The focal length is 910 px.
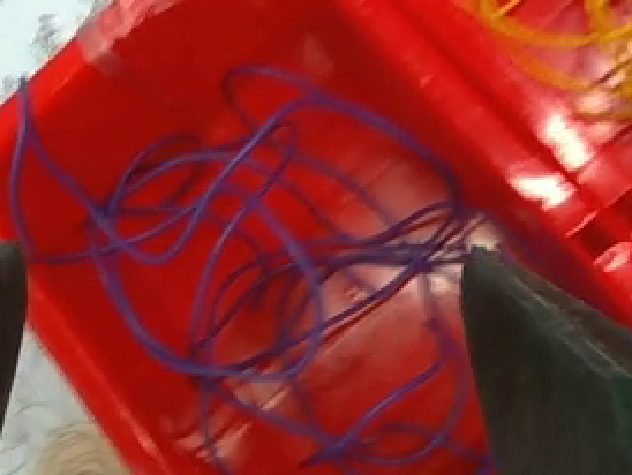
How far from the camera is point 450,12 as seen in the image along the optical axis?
208 mm

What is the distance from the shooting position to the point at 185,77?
9.83 inches

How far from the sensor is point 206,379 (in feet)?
0.782

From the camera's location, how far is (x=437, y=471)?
0.274m

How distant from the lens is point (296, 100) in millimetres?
265

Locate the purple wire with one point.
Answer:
(271, 326)

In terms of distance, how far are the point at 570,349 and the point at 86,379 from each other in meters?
0.142

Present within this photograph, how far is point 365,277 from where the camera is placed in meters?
0.283

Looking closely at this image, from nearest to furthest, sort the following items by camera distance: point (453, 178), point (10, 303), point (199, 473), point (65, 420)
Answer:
point (10, 303) → point (199, 473) → point (453, 178) → point (65, 420)

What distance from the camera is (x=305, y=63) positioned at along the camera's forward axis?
0.883 feet

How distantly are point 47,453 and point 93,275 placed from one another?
9.5cm

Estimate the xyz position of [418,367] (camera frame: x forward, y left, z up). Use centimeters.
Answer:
(27.8, -3.0, -3.8)

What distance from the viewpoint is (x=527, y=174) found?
0.203 metres

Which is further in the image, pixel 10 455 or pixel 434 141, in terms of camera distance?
pixel 10 455

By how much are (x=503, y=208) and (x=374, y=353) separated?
7.5 centimetres

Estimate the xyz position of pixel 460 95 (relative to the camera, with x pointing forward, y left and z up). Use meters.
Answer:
(0.207, -0.033, 0.032)

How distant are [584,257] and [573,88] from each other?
0.286 feet

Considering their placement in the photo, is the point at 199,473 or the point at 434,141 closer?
the point at 199,473
